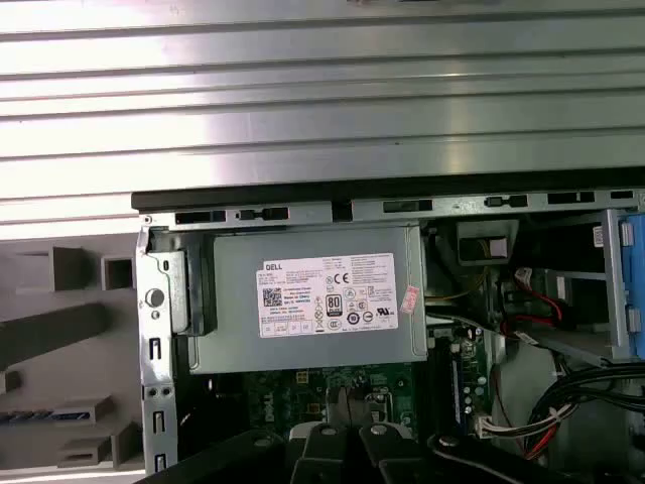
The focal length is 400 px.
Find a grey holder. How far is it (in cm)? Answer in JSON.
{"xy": [61, 334], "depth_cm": 31.0}
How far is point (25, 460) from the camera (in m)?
0.363
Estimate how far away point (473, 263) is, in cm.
22.9
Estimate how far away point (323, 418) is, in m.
0.353
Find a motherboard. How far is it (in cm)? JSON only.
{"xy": [301, 388], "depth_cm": 35.9}
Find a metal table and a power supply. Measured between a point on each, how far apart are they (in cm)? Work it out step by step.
Metal table: at (323, 101), depth ~ 38.5 cm
Power supply: at (313, 296), depth ~ 22.2 cm
Offset in the image plane ~ 16.8 cm
Depth offset = 38.5 - 22.2 = 16.3 cm
Straight-line distance = sqrt(offset in the image plane**2 + depth offset**2) = sqrt(16.8**2 + 16.3**2) = 23.4 cm
